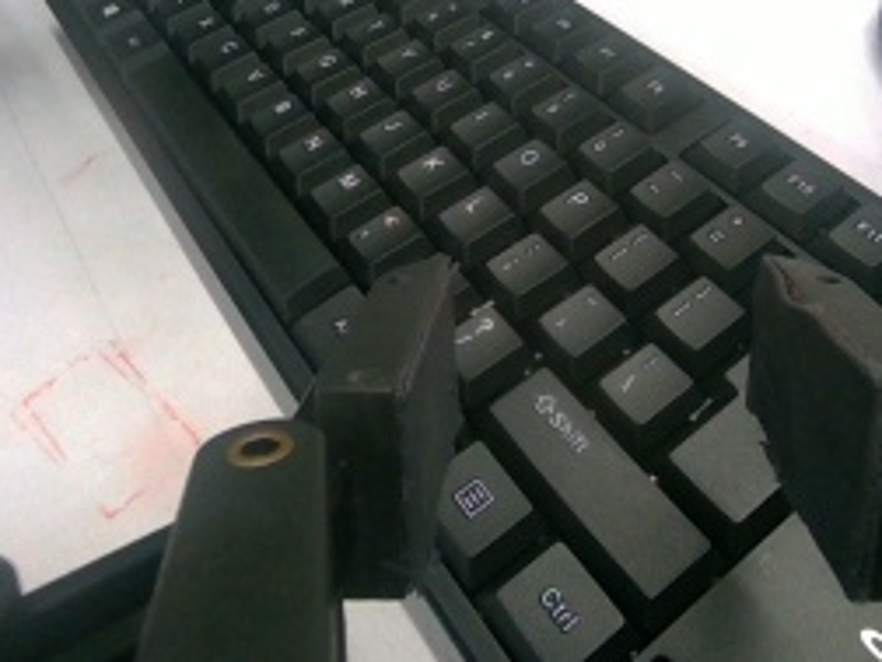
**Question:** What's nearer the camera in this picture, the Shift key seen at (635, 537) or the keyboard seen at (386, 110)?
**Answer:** the Shift key

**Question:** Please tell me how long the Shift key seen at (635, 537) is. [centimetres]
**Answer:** approx. 5 centimetres

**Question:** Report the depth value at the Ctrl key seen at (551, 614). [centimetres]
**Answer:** approx. 12 centimetres

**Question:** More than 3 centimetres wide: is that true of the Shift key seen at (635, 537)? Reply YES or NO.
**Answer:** NO

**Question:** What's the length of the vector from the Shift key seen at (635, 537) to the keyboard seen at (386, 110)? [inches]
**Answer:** approx. 5 inches

